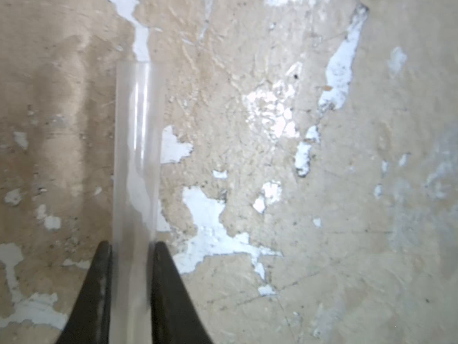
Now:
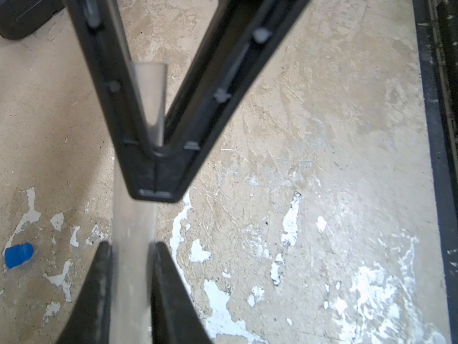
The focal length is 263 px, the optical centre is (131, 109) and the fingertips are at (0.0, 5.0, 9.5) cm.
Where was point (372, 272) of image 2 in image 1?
out of view
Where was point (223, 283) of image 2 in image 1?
[215, 187]
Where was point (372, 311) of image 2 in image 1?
[449, 186]
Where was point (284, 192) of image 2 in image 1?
[337, 8]
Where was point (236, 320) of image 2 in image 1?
[235, 234]
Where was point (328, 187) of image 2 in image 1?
out of view
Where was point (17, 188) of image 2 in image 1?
out of view
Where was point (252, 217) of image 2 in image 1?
[269, 70]
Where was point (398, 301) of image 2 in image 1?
out of view
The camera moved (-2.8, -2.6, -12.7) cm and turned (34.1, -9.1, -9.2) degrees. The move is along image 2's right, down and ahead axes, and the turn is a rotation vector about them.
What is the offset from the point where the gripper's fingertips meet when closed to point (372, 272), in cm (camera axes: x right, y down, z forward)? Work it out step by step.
Match in image 1: out of view, so can't triangulate
Depth by eye ≈ 18.3 cm
Right of the camera ≈ 16.9 cm
Down from the camera ≈ 10.6 cm
Offset = (right, down, depth) - fingertips = (16.9, 10.6, 18.3) - (0.0, 5.0, 9.5) = (16.9, 5.6, 8.8) cm
Would closing now pinch that exact spot? no
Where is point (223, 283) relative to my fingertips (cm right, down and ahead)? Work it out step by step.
Match in image 1: (215, 187)
Lens distortion: small
With the camera's turn undone = (215, 187) rotated by (-34.1, 9.1, 9.2) degrees = (289, 483)
Parallax in y = 483 - 283 = 200 px
Pixels from centre = 483 - 109 = 374 px
Depth = (focal length × move down - pixels from centre × move ahead) / parallax = (263 × (-2.6) - 374 × (-12.7)) / 200 = (-683.8 - (-4749.8)) / 200 = 4066 / 200 = 20.3 cm
Right of the camera ≈ 7.2 cm
Down from the camera ≈ 12.5 cm
Offset = (right, down, depth) - fingertips = (7.2, 12.5, 20.3) - (0.0, 5.0, 9.5) = (7.2, 7.5, 10.8) cm
Would closing now pinch that exact spot? no
